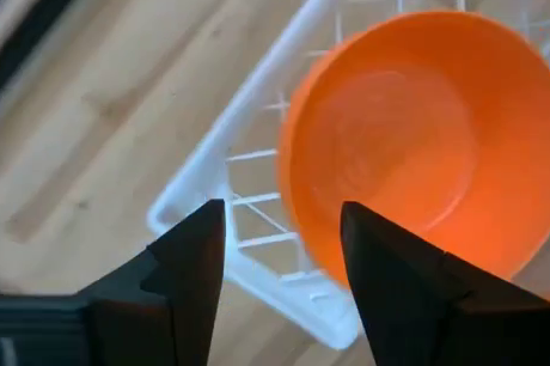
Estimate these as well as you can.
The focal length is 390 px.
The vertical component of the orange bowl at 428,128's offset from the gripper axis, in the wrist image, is 0.3 centimetres up.
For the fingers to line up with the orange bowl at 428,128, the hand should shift 7.5 centimetres to the right.
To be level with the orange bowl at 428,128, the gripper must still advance 8.6 centimetres.
